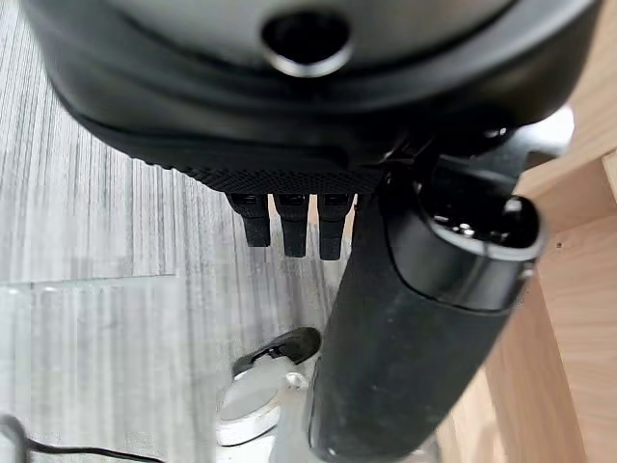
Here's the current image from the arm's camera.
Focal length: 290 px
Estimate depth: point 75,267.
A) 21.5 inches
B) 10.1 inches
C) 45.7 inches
A
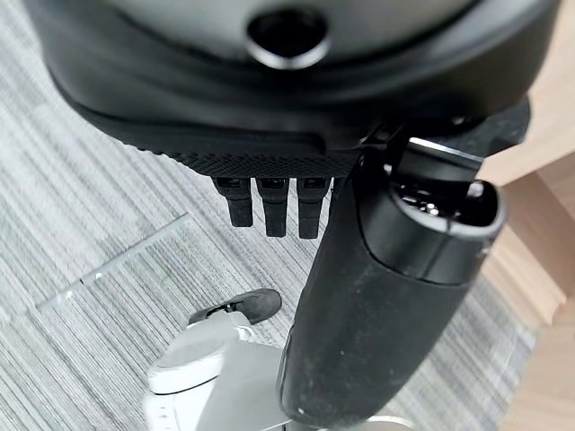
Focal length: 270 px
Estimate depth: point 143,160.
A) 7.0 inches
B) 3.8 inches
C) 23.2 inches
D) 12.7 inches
C
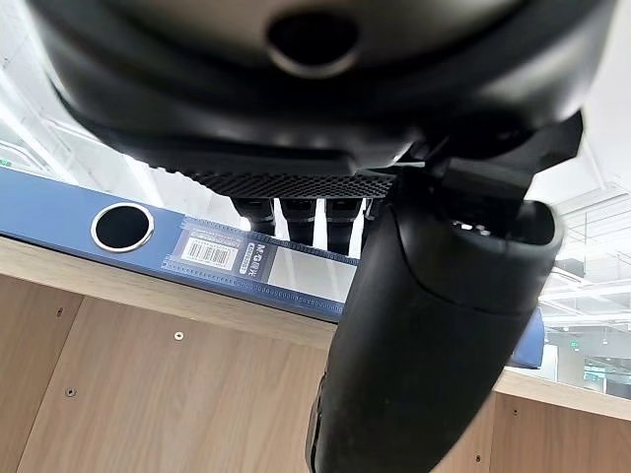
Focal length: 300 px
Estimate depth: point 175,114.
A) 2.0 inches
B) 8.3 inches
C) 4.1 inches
A
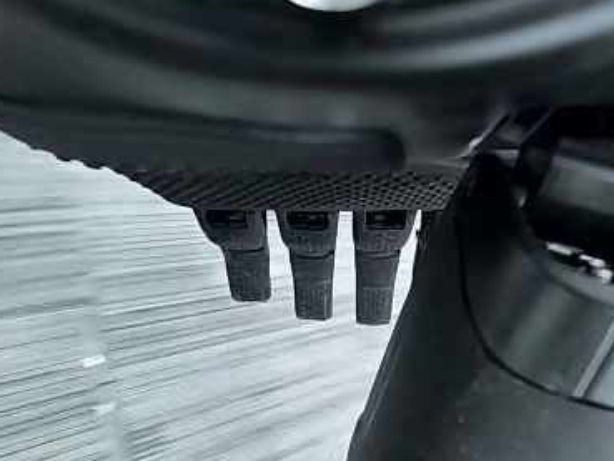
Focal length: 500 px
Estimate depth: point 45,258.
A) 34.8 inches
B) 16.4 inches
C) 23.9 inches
C
